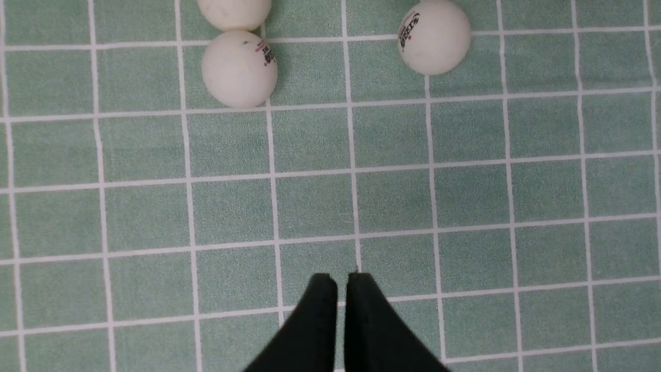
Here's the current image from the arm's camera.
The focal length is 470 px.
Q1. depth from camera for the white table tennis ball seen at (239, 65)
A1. It's roughly 23.5 centimeters from the lens.

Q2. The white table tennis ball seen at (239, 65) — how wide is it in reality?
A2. Looks like 3.9 centimeters.

